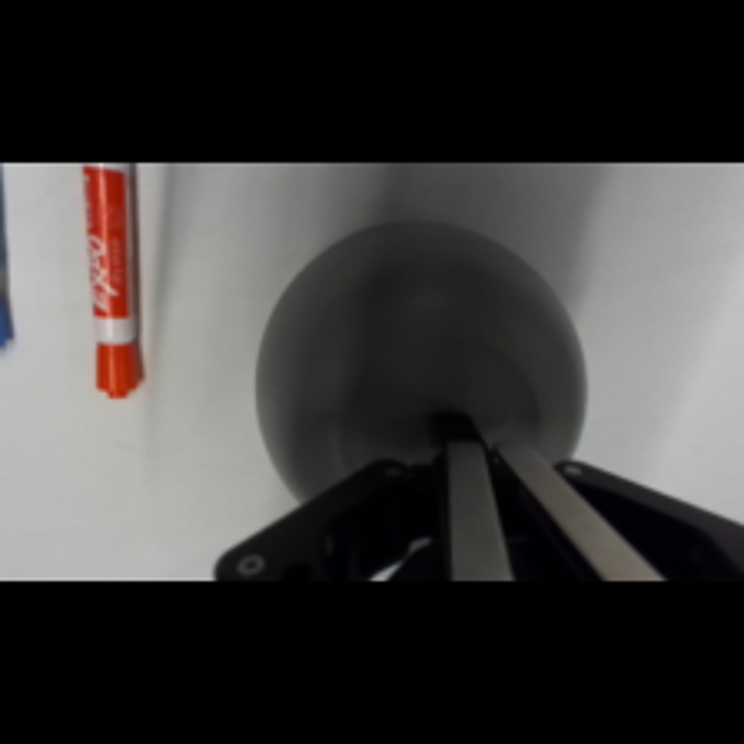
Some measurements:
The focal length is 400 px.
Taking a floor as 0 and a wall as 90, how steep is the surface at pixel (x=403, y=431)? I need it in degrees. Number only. 14
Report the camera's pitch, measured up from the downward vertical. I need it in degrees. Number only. 15
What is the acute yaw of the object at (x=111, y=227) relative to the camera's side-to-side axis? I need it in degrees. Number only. 84
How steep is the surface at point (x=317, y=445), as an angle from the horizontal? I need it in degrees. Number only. 33
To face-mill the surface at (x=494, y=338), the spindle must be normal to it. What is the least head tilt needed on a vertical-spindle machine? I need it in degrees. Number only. 31
